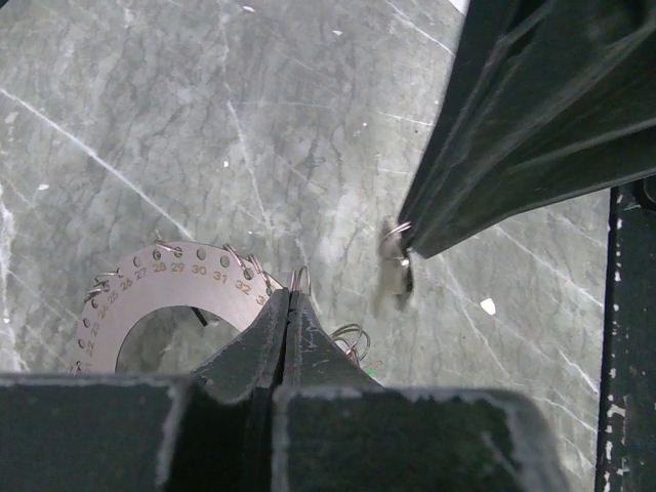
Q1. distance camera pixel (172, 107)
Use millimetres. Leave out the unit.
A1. 284

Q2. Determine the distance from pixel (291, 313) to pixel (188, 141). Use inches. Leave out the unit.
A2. 7.7

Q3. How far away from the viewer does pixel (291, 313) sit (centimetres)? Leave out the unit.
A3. 11.9

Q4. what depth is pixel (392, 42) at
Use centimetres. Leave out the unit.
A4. 32.6

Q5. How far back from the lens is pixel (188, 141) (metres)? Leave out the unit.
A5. 0.277

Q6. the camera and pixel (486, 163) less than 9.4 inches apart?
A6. yes

